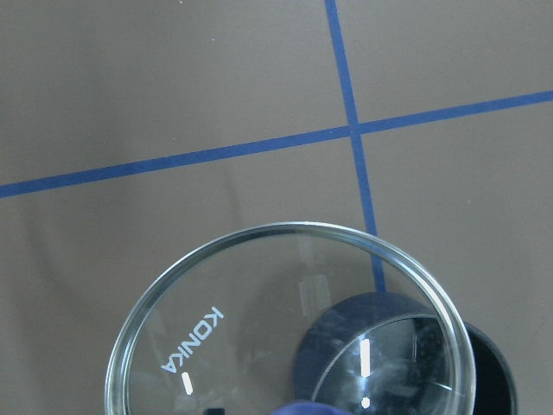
The estimated distance from the spot at pixel column 23, row 17 to the pot seen at column 492, row 380 is 49.4 centimeters.
The camera sees the pot seen at column 492, row 380 at a depth of 33.6 centimeters.
From where the picture was taken, the spot at pixel column 90, row 130 is about 34.2 centimeters away.
The 3D distance between the spot at pixel column 89, row 349 and the spot at pixel column 349, row 211 comes to 26.5 centimeters.
